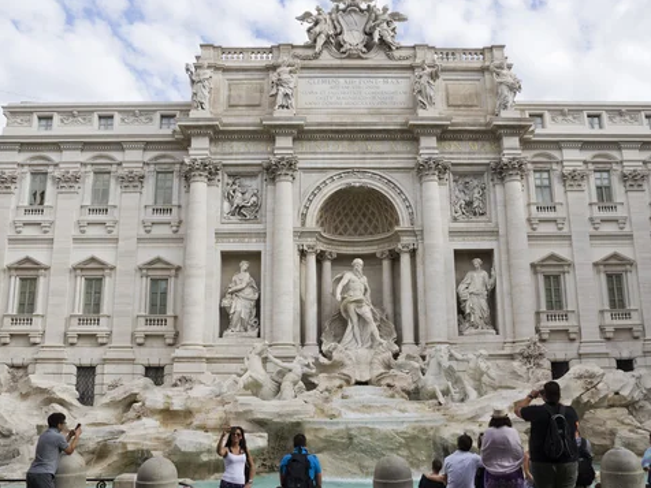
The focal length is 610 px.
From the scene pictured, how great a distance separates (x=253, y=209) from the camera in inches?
1027

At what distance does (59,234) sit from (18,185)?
120 inches

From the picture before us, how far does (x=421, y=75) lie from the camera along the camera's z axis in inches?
1031

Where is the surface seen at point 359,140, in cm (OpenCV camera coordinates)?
(145, -447, 2620)

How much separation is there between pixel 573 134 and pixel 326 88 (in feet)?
36.8

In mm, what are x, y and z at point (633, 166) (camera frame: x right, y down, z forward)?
(13777, -3485, 26682)

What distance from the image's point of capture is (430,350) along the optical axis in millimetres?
22243

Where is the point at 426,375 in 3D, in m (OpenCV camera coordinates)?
(3.43, 4.48, 20.71)

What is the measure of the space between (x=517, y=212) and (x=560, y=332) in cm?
527

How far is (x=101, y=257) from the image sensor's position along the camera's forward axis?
26.1 m

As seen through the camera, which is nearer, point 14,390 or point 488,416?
point 488,416

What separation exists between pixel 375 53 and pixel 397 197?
266 inches

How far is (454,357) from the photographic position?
21.1 m

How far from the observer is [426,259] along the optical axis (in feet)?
81.0

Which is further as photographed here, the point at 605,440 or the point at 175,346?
the point at 175,346

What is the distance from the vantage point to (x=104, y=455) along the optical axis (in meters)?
16.5

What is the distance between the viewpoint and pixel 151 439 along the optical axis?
654 inches

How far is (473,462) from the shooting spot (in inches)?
305

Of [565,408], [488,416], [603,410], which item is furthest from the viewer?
[603,410]

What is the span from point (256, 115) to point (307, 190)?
414cm

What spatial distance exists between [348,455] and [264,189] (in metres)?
13.1

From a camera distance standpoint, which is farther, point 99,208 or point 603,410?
point 99,208

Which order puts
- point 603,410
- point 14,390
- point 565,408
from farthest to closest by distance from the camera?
point 14,390 > point 603,410 > point 565,408
